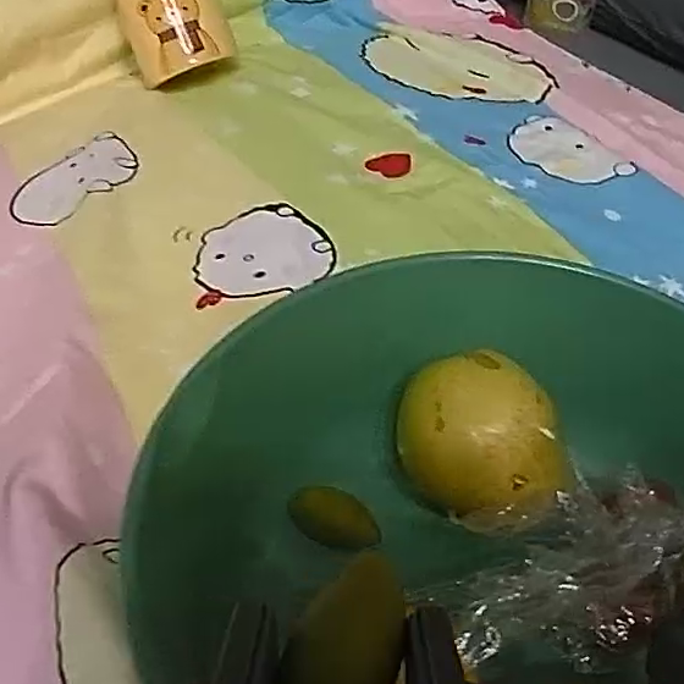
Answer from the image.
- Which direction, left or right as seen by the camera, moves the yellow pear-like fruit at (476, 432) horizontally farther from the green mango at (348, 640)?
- Right
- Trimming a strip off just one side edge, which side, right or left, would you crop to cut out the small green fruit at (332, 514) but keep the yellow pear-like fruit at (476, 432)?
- Left
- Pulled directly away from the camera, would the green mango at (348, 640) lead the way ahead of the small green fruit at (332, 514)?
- No
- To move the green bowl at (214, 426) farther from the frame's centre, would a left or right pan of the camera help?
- Right
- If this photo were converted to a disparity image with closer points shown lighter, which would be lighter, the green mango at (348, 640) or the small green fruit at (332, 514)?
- The green mango
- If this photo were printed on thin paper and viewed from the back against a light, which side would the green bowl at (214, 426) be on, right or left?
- Right
